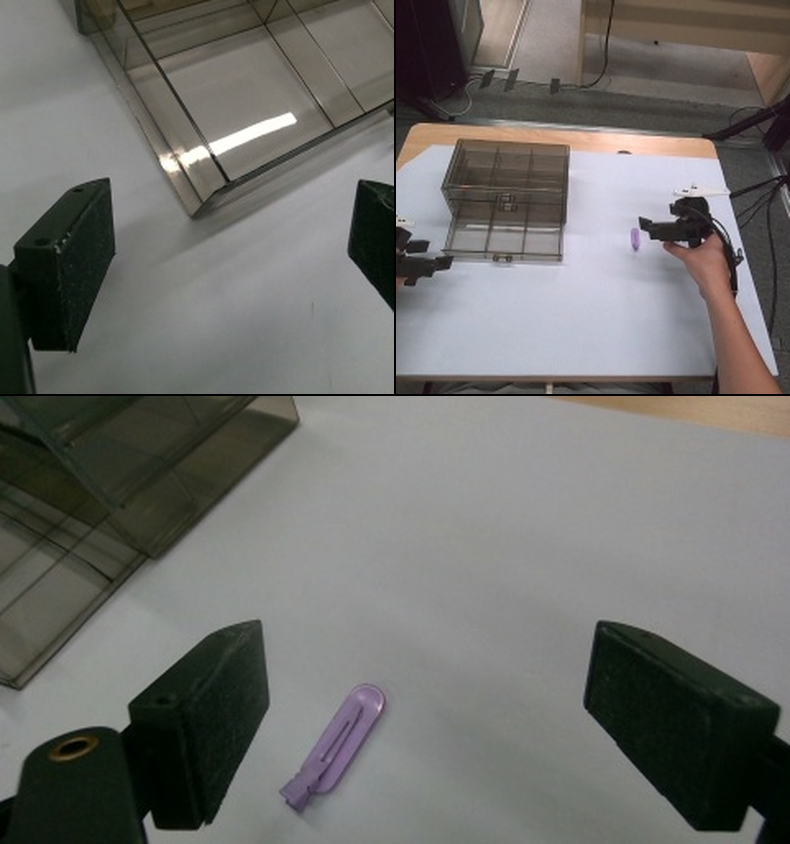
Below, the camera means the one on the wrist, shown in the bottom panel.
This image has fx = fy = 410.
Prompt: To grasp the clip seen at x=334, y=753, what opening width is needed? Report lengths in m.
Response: around 0.014 m

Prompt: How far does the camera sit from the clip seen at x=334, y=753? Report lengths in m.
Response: around 0.152 m

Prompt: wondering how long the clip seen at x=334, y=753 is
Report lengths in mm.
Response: around 54 mm

